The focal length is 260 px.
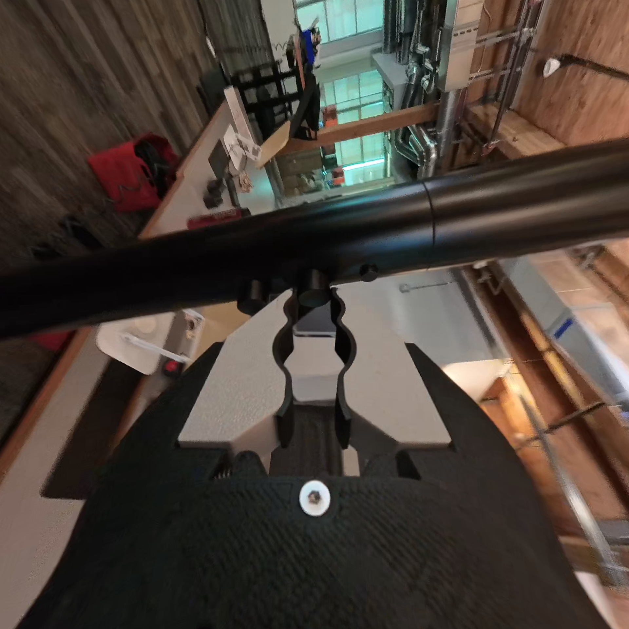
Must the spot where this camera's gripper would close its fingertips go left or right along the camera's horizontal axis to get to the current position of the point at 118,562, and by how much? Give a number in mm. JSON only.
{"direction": "left", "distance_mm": 31}

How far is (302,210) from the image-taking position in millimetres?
145

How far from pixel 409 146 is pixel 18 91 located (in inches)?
202.54

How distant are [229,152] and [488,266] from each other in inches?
107.89

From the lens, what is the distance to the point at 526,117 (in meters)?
3.032

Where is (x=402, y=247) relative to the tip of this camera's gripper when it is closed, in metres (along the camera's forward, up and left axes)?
(-0.015, 0.021, -0.046)

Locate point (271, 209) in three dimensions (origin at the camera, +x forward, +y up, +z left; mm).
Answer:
(2108, 836, 344)

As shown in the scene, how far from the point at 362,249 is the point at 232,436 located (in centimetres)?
10.9

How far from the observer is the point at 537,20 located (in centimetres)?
260.9

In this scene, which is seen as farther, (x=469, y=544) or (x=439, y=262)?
(x=439, y=262)

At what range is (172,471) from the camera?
5.7cm

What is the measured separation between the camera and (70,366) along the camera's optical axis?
0.495m

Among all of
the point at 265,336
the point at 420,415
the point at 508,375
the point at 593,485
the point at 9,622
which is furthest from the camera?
the point at 508,375

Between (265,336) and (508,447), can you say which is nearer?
(508,447)

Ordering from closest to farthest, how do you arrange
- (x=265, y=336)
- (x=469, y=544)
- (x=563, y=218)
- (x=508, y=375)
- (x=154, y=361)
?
(x=469, y=544) < (x=265, y=336) < (x=563, y=218) < (x=154, y=361) < (x=508, y=375)

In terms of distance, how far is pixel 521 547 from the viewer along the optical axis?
0.151ft

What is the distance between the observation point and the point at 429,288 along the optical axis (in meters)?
4.259

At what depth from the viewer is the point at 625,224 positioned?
0.424ft

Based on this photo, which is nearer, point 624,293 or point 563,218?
point 563,218

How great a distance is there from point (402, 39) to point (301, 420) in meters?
6.802

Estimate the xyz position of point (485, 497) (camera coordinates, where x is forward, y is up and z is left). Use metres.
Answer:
(0.053, -0.037, -0.034)

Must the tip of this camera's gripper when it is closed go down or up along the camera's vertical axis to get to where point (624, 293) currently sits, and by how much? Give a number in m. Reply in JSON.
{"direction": "up", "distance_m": 0.159}

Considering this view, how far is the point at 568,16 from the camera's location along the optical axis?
2.353 meters

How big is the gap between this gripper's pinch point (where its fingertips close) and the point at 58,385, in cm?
57.6

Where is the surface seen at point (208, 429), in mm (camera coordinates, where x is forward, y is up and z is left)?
(66, -29, 26)

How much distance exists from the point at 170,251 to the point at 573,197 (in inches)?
8.23

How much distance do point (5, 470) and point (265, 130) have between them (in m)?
3.643
